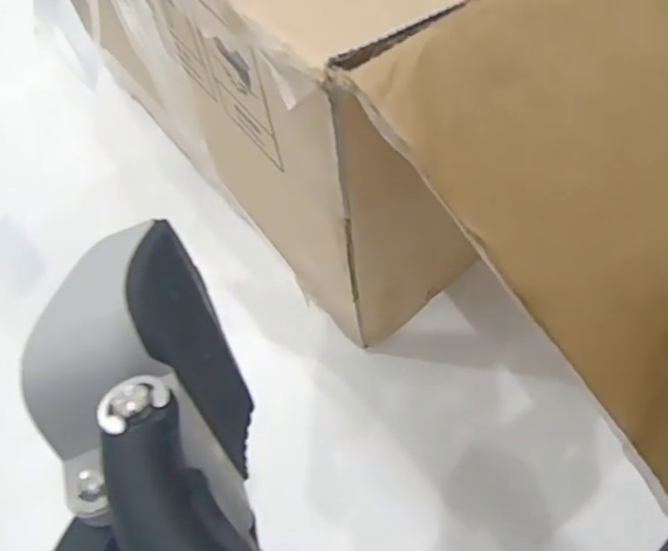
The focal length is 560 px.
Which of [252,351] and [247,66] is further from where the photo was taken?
[252,351]

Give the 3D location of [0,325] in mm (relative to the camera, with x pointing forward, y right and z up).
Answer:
(284, -150, -22)

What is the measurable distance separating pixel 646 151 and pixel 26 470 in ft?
0.85

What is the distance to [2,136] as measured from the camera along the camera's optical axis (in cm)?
33.8

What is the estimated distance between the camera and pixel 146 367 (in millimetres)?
92

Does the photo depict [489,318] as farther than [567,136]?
Yes

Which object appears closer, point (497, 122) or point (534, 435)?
point (497, 122)

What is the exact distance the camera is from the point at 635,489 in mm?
219

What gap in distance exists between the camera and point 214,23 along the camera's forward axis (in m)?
0.16

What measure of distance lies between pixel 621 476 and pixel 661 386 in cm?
13.1

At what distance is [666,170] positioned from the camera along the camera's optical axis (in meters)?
0.13

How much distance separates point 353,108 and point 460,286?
6.01 inches

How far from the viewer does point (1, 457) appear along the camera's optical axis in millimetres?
256

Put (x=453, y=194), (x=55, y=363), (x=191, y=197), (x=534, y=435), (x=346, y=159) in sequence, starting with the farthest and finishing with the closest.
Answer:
(x=191, y=197) > (x=534, y=435) > (x=346, y=159) > (x=453, y=194) > (x=55, y=363)

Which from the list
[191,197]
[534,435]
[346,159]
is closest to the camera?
[346,159]

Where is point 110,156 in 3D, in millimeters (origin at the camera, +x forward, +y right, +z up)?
(326, -120, 65)

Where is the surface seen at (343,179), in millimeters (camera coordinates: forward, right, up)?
(151, 3, 26)

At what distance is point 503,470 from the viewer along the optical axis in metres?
0.23

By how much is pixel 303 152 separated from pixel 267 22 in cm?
3.6

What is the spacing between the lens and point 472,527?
0.22 m

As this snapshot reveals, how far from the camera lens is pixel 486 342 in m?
0.26

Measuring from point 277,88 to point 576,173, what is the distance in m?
0.08
